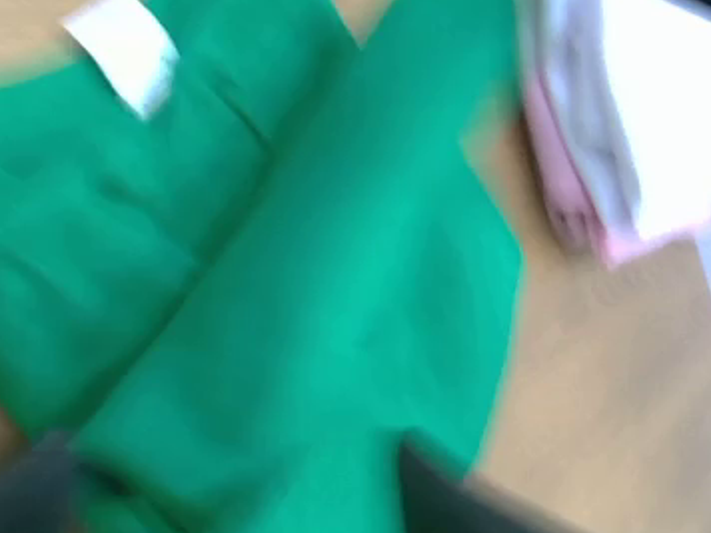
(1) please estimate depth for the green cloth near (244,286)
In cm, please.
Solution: 23.2
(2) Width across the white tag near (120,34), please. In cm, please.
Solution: 3.9
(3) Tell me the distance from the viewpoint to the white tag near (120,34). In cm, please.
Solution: 26.1
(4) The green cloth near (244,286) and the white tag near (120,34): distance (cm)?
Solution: 10.1
